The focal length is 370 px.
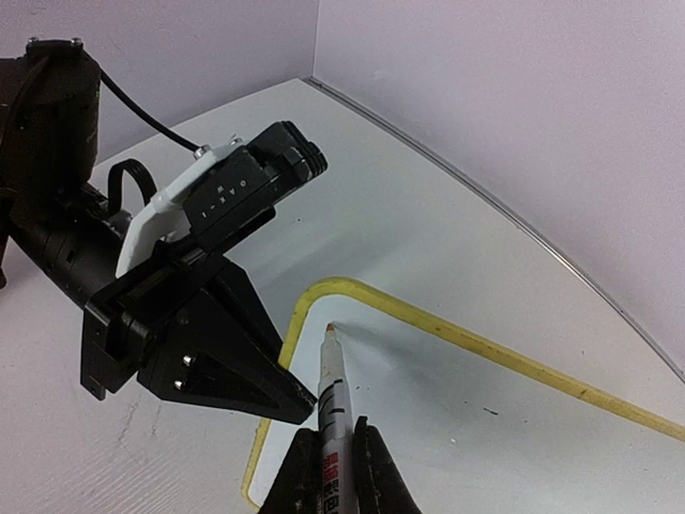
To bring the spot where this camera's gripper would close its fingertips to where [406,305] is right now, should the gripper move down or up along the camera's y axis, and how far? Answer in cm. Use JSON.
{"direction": "up", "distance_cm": 3.3}

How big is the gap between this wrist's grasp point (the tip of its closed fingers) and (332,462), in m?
0.02

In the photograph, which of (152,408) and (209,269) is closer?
(209,269)

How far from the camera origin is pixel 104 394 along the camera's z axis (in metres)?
0.14

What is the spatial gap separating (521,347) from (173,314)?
1.167ft

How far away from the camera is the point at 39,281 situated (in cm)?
34.0

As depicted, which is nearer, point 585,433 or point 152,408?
point 585,433

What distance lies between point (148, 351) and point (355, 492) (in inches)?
4.23

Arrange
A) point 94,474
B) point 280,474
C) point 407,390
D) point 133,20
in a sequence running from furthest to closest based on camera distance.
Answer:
point 133,20
point 94,474
point 407,390
point 280,474

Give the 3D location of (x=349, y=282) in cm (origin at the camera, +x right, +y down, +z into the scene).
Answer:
(0.6, 0.9, 14.3)

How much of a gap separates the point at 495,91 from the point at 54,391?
0.63 m

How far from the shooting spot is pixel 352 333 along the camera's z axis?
0.15 m

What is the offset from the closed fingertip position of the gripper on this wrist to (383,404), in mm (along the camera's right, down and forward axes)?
(20, 15, 63)

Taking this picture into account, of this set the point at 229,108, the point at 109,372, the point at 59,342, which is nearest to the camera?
the point at 109,372

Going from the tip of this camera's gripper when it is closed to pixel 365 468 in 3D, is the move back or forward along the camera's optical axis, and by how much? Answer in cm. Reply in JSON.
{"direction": "back", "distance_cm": 2.4}

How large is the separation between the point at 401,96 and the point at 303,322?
1.685ft

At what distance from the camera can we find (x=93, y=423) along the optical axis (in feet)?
0.87

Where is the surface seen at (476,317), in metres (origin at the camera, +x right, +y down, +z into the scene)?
(0.153, 0.064, 0.376)

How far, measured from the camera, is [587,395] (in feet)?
0.40

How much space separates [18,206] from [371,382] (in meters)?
0.18

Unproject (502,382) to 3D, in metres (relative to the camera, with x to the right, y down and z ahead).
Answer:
(0.068, 0.051, 0.134)

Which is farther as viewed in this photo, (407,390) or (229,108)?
(229,108)

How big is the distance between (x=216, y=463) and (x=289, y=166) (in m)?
0.26

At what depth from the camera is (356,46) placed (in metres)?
0.57

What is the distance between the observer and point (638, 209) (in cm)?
35.0

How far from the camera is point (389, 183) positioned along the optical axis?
0.48 m

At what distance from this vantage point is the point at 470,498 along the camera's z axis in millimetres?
155
